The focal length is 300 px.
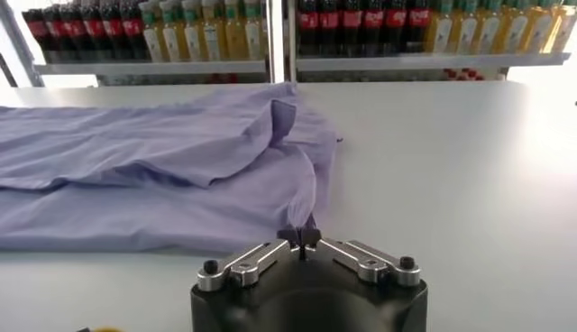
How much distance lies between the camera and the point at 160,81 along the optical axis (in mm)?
1325

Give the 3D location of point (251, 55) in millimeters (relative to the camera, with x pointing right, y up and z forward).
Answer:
(-142, 398, 1043)

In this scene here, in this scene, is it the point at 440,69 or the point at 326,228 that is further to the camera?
the point at 440,69

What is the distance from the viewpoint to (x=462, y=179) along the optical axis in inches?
12.03

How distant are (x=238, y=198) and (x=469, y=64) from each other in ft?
3.339

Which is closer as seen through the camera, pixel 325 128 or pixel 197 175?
pixel 197 175

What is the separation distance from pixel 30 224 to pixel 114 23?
102.5cm

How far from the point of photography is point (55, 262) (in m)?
0.234

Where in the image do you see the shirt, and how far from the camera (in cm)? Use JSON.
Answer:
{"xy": [153, 171], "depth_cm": 30.7}

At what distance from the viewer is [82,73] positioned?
1123 mm

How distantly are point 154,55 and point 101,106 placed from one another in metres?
0.665

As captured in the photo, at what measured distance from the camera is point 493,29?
937mm

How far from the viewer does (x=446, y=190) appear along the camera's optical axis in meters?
0.292

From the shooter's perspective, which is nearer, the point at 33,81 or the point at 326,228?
the point at 326,228

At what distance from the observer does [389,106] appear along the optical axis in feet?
1.532

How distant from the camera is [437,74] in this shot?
3.953 feet

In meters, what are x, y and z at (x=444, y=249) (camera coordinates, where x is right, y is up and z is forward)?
(0.120, -0.062, 0.233)
